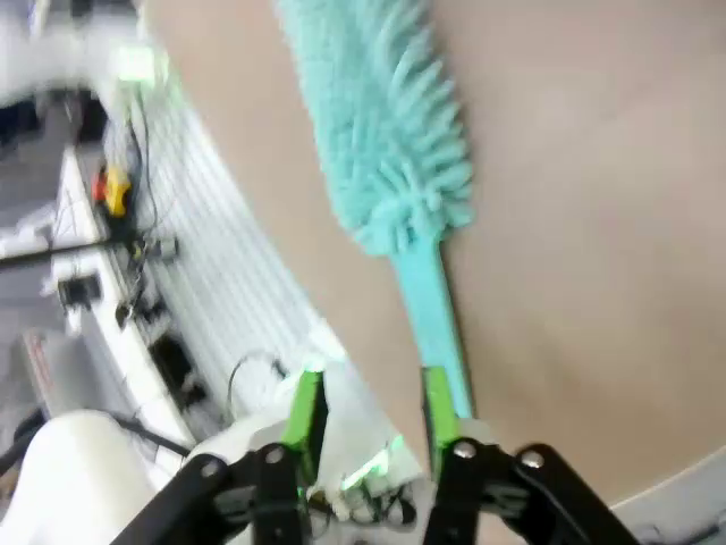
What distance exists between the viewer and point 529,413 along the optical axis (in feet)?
0.865

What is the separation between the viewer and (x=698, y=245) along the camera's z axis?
0.592ft

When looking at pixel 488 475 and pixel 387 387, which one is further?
pixel 387 387

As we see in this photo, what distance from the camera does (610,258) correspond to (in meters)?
0.215

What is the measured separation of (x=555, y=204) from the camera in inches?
9.05

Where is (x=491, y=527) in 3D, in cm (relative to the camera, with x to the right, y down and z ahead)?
(10.8, 20.7, 29.1)

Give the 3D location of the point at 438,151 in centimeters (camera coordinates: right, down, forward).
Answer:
(4.8, -8.3, 25.2)

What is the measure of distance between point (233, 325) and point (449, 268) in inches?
19.63

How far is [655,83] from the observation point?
0.174 meters

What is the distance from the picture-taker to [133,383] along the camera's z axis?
786mm

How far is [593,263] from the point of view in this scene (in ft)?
0.729

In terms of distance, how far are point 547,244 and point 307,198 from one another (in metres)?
0.201

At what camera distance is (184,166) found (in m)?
0.703

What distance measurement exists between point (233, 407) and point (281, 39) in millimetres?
629

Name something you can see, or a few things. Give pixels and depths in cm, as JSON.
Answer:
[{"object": "duster handle", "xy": [437, 328], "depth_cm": 27.9}]

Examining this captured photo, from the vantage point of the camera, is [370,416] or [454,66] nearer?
[454,66]

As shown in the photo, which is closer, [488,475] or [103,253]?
[488,475]

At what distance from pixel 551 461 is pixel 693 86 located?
0.728ft
